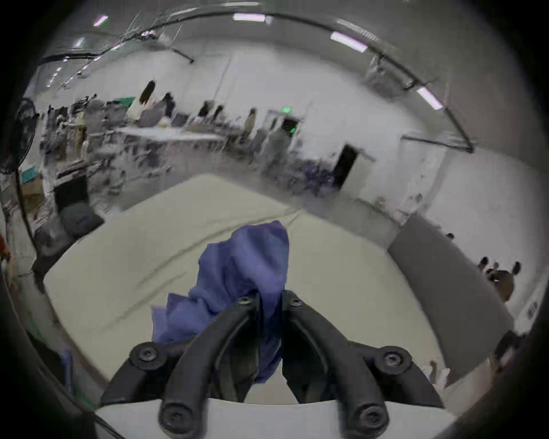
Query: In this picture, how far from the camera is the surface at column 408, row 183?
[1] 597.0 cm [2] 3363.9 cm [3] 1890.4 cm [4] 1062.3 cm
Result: [1]
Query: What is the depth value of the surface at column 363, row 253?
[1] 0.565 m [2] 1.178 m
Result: [2]
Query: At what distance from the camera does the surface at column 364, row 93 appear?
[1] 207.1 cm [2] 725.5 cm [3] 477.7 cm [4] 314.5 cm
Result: [3]
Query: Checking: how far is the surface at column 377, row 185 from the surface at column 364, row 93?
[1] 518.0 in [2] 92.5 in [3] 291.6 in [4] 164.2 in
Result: [4]
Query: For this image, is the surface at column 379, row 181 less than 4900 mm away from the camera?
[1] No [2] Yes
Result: [1]
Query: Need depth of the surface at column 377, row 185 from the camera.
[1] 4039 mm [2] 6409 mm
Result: [2]
